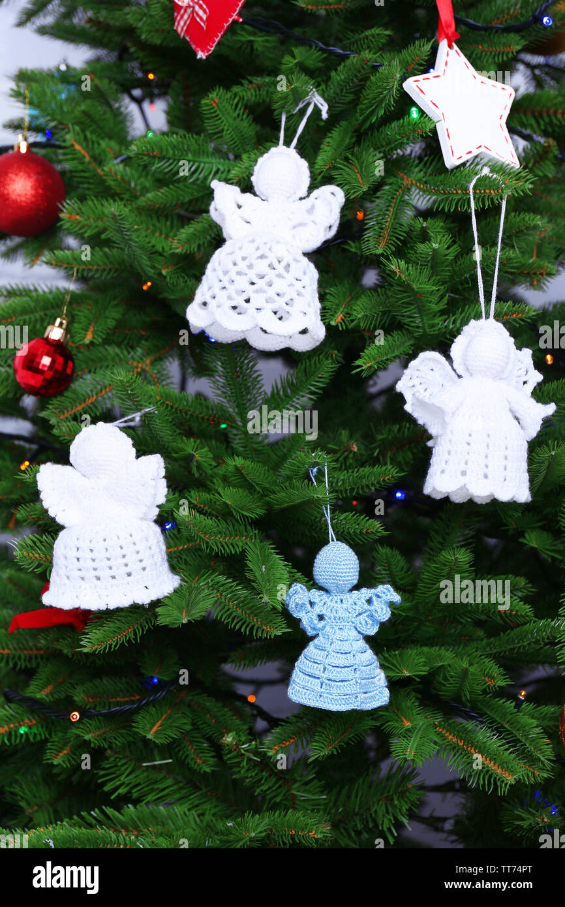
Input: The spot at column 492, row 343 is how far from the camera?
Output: 684 mm.
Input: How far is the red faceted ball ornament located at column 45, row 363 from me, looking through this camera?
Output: 777 mm.
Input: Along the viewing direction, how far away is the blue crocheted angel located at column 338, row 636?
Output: 674 mm.
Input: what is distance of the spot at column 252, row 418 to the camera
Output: 742 mm.
